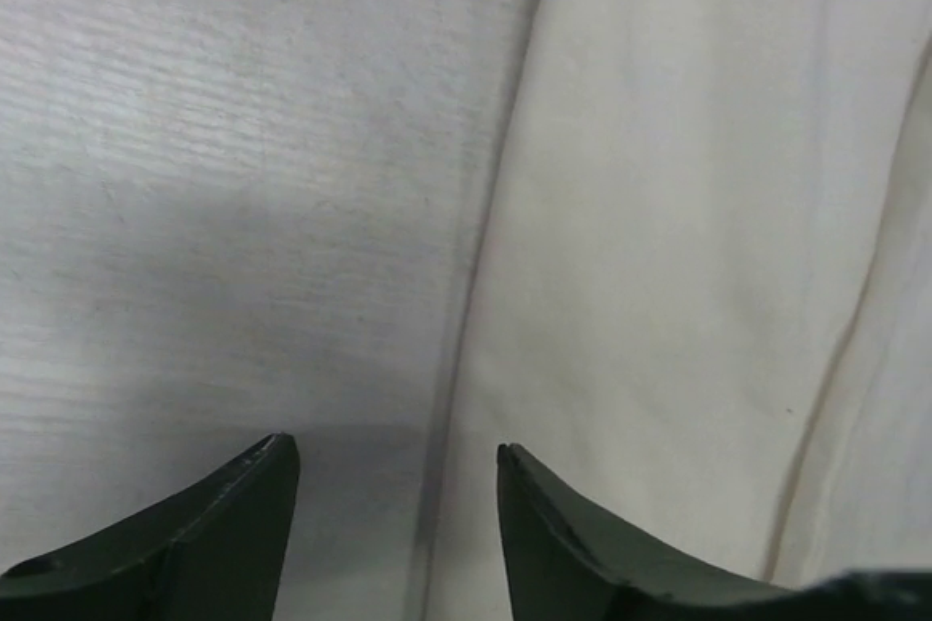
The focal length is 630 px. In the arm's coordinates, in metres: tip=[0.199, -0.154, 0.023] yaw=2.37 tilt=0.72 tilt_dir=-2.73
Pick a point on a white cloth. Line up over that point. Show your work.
White cloth: pixel (692, 193)
Going straight down, the gripper lands at: (384, 442)
Error right in the picture ≈ 0.084 m
Error up in the picture ≈ 0.062 m
Picture right, in the arm's axes = (cos(yaw), sin(yaw)) = (cos(2.37), sin(2.37)) = (-0.717, 0.697)
Picture up, in the arm's axes = (-sin(yaw), cos(yaw)) = (-0.697, -0.717)
Move = error right × picture right + error up × picture up = 0.084 × (-0.717, 0.697) + 0.062 × (-0.697, -0.717) = (-0.103, 0.014) m
New position = tip + move = (0.199, -0.154) + (-0.103, 0.014) = (0.096, -0.140) m
Length of the move = √((-0.103)² + 0.014²) = 0.104 m
Lined up to begin with (within 0.02 m)? 0.104 ≥ 0.02, so no
